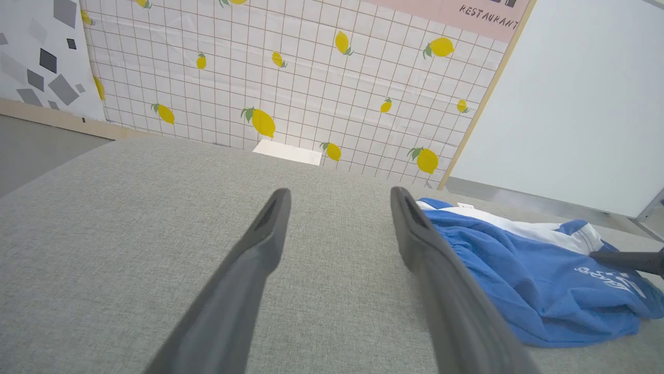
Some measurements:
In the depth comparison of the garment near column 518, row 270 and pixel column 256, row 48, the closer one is the garment near column 518, row 270.
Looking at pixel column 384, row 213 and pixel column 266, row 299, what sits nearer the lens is pixel column 266, row 299.
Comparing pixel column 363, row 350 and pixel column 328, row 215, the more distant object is pixel column 328, row 215.
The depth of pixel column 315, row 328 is one hundred seventy-six millimetres.
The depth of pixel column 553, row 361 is one hundred eighty-seven millimetres.
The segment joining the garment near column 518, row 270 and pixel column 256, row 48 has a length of eight hundred one millimetres.
